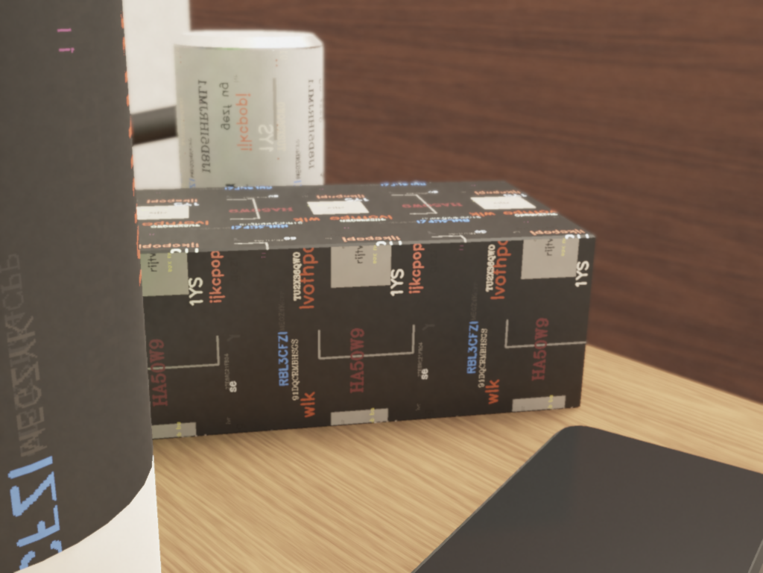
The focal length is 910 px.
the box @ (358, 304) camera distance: 296 millimeters
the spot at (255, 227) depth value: 306 millimeters
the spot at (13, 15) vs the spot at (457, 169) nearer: the spot at (13, 15)
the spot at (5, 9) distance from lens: 140 millimeters
